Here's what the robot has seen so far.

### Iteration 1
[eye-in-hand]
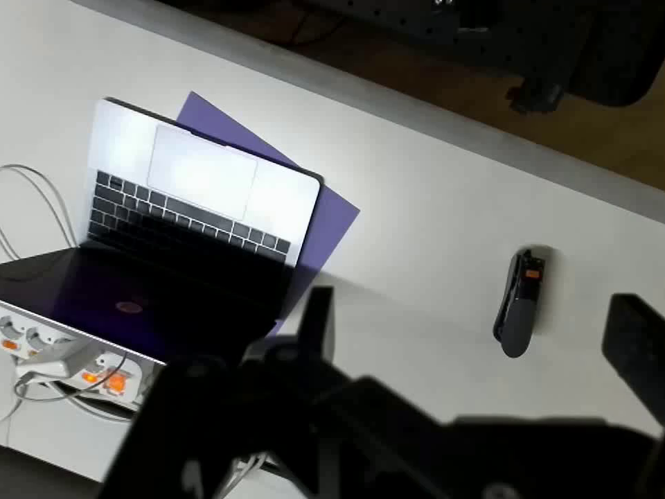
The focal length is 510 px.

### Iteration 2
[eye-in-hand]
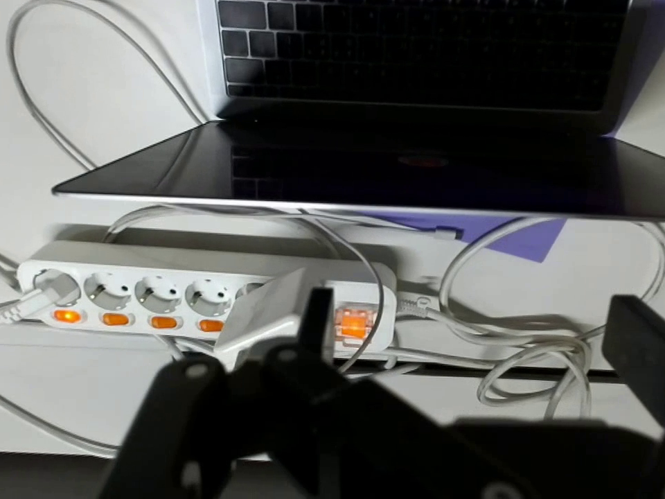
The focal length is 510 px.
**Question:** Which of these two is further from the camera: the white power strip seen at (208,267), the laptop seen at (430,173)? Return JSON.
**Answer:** {"answer": "white power strip"}

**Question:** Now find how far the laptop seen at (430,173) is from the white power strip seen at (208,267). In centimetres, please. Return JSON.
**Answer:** {"answer_cm": 25.1}

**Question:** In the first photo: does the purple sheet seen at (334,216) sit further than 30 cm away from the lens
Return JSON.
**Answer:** {"answer": true}

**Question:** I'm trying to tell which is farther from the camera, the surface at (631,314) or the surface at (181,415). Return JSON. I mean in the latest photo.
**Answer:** {"answer": "surface at (631,314)"}

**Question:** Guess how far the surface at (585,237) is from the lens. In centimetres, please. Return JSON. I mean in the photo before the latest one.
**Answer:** {"answer_cm": 60.9}

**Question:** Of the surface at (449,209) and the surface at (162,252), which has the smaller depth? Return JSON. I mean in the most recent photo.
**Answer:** {"answer": "surface at (449,209)"}

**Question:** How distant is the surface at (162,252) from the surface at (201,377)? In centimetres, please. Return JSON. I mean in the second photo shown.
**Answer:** {"answer_cm": 37.2}

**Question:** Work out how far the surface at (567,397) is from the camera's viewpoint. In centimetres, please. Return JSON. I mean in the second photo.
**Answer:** {"answer_cm": 51.9}

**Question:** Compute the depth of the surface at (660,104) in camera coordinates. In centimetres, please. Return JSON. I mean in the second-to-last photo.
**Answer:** {"answer_cm": 124.6}

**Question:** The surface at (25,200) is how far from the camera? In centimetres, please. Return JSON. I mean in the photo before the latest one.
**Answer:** {"answer_cm": 75.5}

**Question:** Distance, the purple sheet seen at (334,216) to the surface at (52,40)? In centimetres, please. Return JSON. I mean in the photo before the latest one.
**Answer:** {"answer_cm": 41.3}

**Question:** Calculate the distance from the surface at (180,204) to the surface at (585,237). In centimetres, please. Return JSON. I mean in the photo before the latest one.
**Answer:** {"answer_cm": 52.5}

